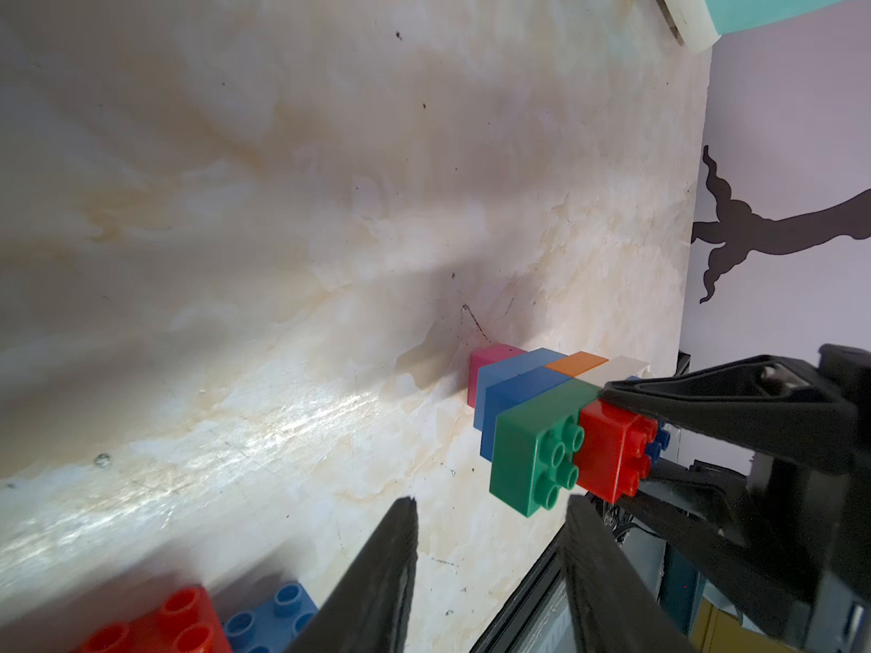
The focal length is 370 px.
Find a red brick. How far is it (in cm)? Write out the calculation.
Location: (611, 451)
Edges: (604, 499), (621, 409)
Size in the image = sqrt((621 - 604)**2 + (499 - 409)**2) = 92 px
True size ~ 3.5 cm
Depth = focal length * true size / size in the image = 370 * 3.5 / 92 = 14.1 cm
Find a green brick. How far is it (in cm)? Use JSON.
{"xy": [537, 451], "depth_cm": 12.9}
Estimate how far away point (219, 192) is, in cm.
10.9
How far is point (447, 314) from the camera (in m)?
0.191
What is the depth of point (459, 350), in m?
0.201
